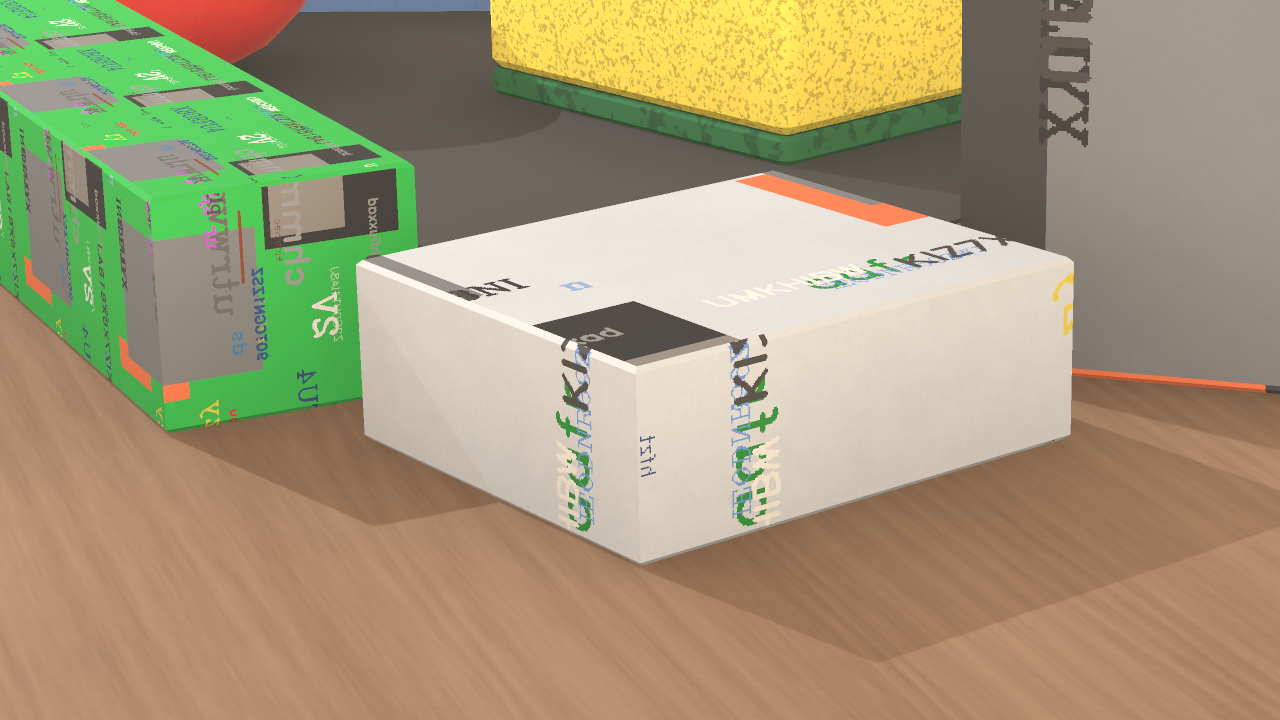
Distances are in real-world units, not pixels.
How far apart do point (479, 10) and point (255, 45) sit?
91mm

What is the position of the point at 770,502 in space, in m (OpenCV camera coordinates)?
(0.018, 0.020, 0.446)

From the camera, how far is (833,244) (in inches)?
18.95

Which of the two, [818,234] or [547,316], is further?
[818,234]

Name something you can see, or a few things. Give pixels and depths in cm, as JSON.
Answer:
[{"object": "sponge", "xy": [740, 68], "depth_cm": 64.2}]

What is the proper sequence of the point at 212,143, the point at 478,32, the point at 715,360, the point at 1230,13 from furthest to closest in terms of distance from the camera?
the point at 478,32
the point at 212,143
the point at 1230,13
the point at 715,360

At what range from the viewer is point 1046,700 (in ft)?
1.278

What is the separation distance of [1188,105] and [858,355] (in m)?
0.075

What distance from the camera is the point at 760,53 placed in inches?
25.06

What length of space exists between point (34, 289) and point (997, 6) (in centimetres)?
17.7

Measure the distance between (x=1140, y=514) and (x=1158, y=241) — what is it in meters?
0.061

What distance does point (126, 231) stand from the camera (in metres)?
0.494

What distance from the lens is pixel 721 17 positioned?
64.3cm

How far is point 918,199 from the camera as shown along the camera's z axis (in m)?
0.613

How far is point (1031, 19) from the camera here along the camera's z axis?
1.612 ft

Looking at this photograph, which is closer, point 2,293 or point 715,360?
point 715,360

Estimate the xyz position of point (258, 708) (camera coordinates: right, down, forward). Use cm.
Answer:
(-4.7, 4.3, 39.3)

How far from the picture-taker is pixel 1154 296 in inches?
19.60
